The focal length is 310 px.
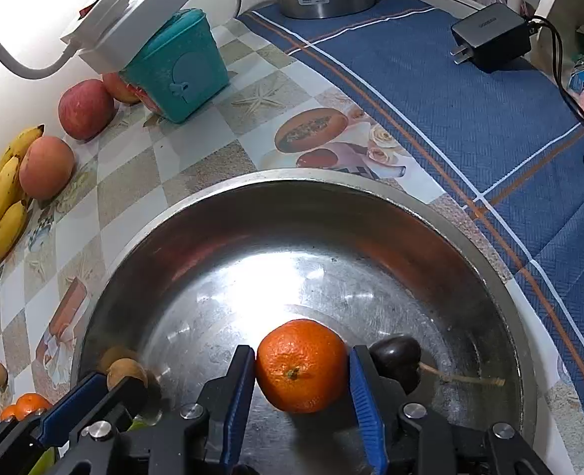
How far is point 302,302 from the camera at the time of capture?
0.154 meters

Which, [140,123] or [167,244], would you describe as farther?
[140,123]

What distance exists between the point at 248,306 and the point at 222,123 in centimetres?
15.5

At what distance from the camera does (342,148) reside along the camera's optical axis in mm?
192

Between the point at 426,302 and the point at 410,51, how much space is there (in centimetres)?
23.4

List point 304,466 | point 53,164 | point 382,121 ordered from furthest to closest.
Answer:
point 53,164
point 382,121
point 304,466

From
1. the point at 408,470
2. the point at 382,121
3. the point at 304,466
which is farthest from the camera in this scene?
the point at 382,121

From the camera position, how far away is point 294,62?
0.254m

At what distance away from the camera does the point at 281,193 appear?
15.4 cm

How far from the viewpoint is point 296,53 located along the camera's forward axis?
26.3 cm

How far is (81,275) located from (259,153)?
0.172m

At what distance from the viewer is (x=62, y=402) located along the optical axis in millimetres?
107

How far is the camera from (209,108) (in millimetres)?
252

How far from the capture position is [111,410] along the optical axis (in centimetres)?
10.5

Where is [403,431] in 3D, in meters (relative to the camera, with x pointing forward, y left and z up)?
(0.066, -0.030, -0.051)

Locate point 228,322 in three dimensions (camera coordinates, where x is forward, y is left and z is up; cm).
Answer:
(15.9, 3.5, -4.6)

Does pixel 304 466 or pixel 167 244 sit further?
pixel 167 244

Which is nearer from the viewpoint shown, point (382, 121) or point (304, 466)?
point (304, 466)

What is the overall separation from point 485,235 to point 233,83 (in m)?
0.245

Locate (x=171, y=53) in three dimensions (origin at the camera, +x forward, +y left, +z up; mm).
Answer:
(197, 94, 148)

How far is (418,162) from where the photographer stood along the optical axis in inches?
6.89

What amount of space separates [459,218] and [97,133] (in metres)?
0.385

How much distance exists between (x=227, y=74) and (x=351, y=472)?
31.4 centimetres
